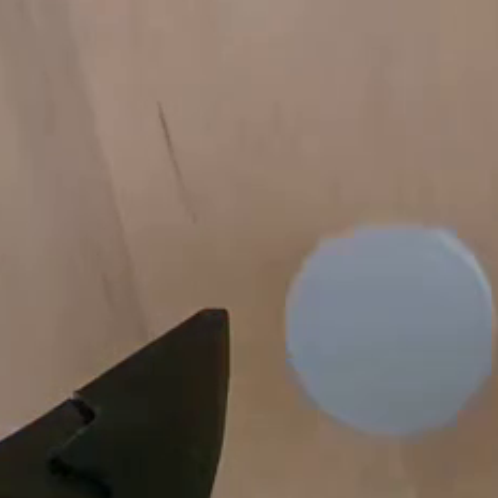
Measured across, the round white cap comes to 0.027 m.
